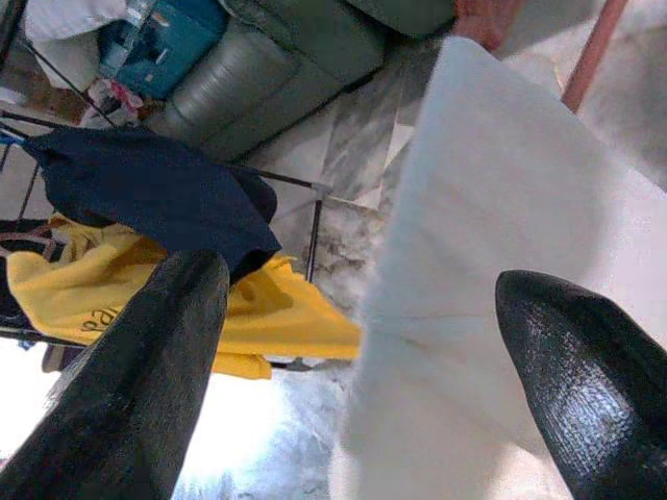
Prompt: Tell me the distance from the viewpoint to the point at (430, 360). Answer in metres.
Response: 0.12 m, roughly.

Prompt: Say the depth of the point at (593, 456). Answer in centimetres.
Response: Looks like 6 cm.

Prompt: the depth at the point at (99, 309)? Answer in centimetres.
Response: 52 cm.

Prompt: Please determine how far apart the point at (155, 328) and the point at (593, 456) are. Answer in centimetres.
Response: 7 cm

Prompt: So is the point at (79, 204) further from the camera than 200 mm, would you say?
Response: Yes

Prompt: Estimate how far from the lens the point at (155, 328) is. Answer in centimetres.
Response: I'd estimate 7 cm.

